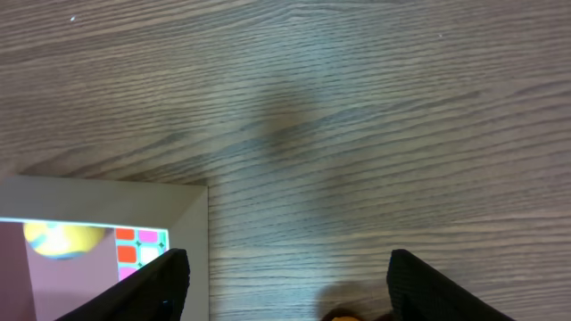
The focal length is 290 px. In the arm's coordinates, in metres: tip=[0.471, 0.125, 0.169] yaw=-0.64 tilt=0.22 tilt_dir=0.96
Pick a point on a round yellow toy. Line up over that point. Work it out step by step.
Round yellow toy: pixel (60, 240)
Spot straight below the gripper: (285, 157)
Gap right in the image ~ -0.180 m
Gap up in the image ~ -0.058 m
Image right, in the arm's axes = (cos(yaw), sin(yaw)) = (cos(-0.64), sin(-0.64)) = (0.802, -0.597)
Image up, in the arm's axes = (-sin(yaw), cos(yaw)) = (0.597, 0.802)
Move = gap right * image right + gap up * image up = -0.180 * (0.802, -0.597) + (-0.058) * (0.597, 0.802) = (-0.179, 0.061) m
Target = tip + move = (0.471, 0.125) + (-0.179, 0.061) = (0.292, 0.186) m
Distance to move = sqrt((-0.179)**2 + 0.061**2) = 0.189 m
Lined up to begin with (within 0.02 m)? 0.189 >= 0.02, so no
